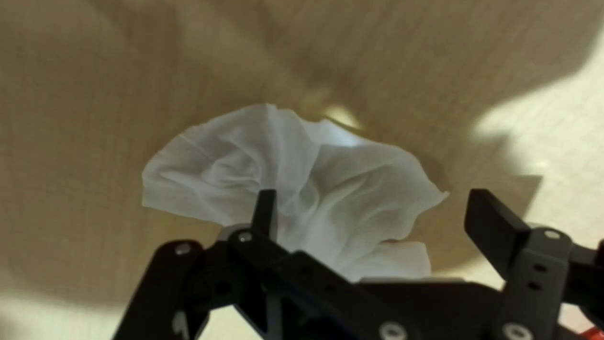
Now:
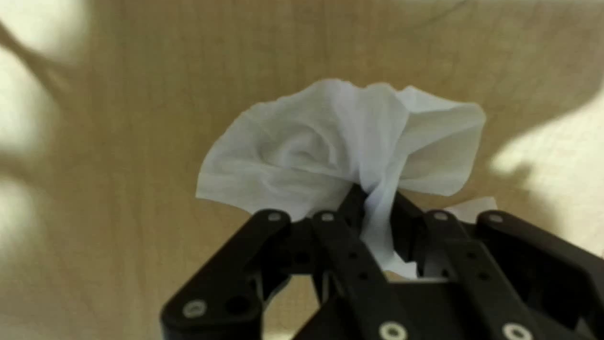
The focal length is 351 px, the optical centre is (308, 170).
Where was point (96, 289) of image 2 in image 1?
hidden
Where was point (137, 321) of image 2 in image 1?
hidden
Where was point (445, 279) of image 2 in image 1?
on the gripper
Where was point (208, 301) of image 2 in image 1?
on the gripper
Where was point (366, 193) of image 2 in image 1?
moved
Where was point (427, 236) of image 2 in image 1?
on the gripper
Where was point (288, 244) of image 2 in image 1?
on the gripper
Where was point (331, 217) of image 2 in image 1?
on the gripper
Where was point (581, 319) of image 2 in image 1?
on the gripper
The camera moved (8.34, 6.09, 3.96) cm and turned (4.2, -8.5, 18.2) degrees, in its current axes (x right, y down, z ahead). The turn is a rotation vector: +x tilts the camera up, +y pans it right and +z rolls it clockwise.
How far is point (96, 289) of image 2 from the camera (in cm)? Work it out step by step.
In image 1: hidden, so can't triangulate
Estimated depth ≈ 20.5 cm
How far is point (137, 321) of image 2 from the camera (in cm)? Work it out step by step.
In image 1: hidden, so can't triangulate
Estimated depth ≈ 22.3 cm
